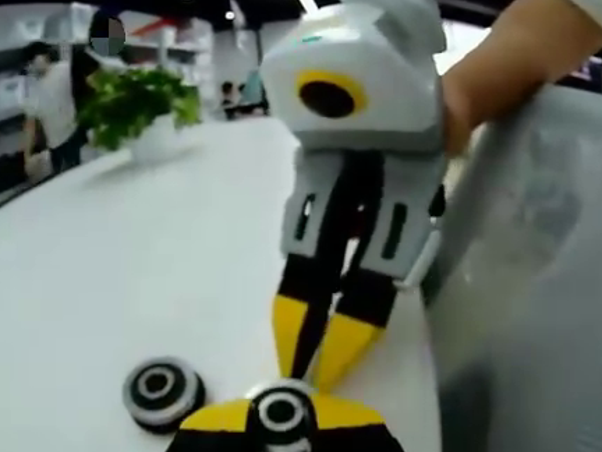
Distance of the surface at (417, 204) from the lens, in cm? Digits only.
12.6
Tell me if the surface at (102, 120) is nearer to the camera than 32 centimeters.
no
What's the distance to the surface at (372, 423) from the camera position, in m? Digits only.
0.076
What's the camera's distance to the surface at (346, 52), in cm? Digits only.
9.2
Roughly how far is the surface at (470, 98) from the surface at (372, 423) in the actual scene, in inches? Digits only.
8.8
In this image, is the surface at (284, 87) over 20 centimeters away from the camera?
no
